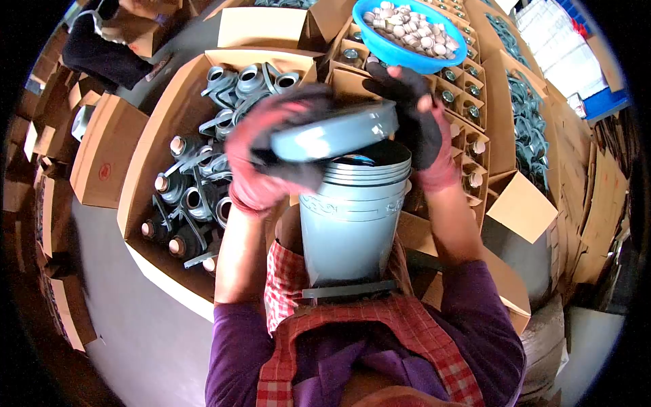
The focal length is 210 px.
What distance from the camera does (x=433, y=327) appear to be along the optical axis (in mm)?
195

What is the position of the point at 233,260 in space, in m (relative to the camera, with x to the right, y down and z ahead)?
(-0.112, 0.071, 0.245)

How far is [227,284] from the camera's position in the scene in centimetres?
25.3

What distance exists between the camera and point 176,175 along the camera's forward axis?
1.768ft

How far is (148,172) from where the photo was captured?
482 millimetres

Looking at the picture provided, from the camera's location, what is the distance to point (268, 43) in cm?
61.5

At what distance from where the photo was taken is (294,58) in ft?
1.637

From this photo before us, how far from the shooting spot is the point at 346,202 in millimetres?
197

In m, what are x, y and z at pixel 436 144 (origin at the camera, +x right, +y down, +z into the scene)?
(0.126, -0.067, 0.200)

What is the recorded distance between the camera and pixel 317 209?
0.210m

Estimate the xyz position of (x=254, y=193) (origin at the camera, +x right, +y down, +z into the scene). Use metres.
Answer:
(-0.063, -0.011, 0.189)

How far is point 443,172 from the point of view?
23.2cm
